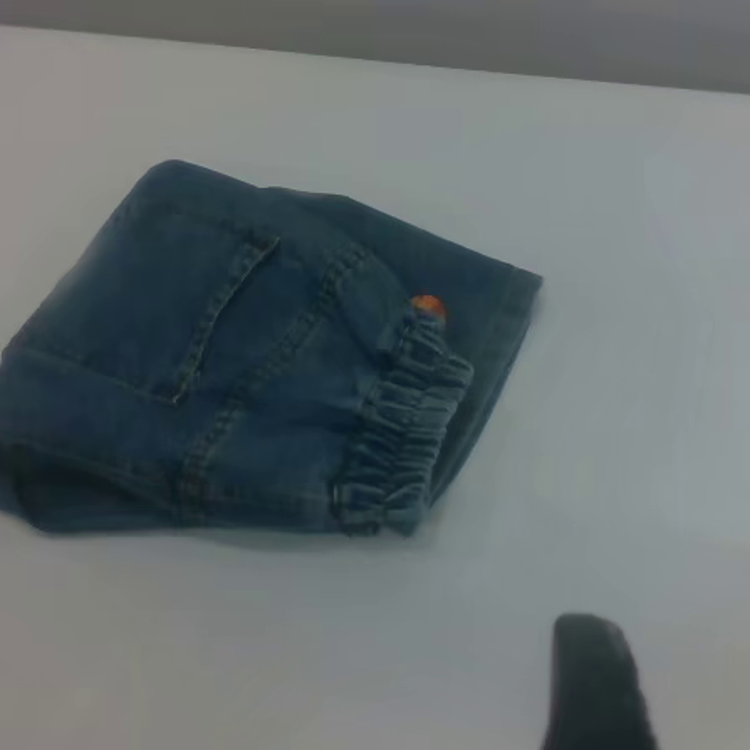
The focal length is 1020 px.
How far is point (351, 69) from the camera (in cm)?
76.4
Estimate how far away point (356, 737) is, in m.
0.437
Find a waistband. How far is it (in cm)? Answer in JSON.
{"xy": [398, 440], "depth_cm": 51.4}
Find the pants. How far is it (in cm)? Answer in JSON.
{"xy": [212, 361], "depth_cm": 55.5}
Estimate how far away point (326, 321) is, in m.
0.567
